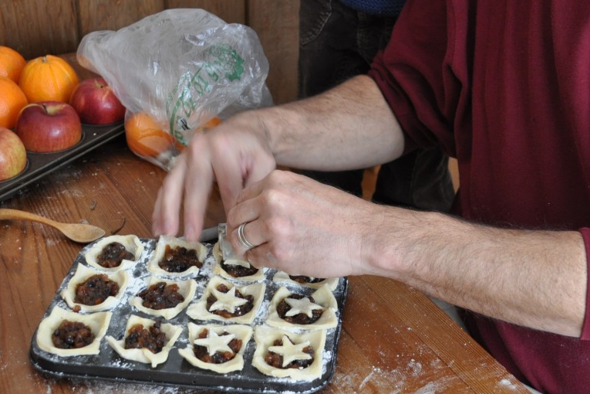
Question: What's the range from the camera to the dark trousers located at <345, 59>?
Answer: About 1.482 m

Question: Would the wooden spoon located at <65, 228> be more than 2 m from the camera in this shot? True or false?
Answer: False

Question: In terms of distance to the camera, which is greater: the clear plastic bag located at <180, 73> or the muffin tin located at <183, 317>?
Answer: The clear plastic bag

